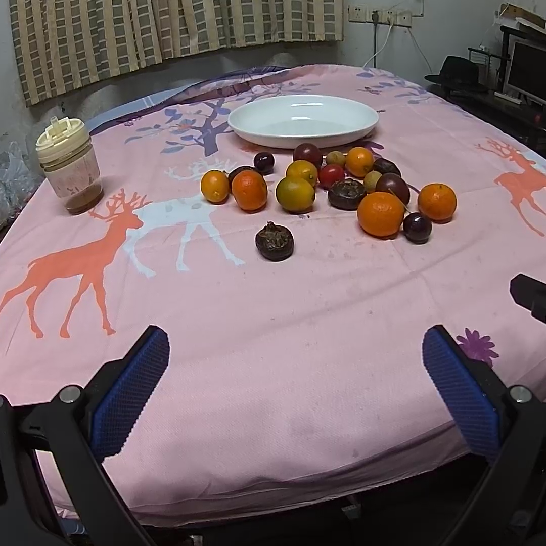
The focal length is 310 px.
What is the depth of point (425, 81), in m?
1.369
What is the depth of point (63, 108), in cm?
102.6
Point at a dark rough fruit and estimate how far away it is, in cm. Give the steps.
Location: (275, 239)
Endpoints: (262, 228), (288, 256)
Apparent size = √((288 - 262)² + (256 - 228)²) = 38 px
True size ≈ 3.5 cm
Depth = focal length × true size / apparent size = 310 × 3.5 / 38 = 28.6 cm
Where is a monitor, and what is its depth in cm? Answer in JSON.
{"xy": [536, 71], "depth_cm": 102.7}
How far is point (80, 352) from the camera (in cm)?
19.9
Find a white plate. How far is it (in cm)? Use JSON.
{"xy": [286, 121], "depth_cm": 54.3}
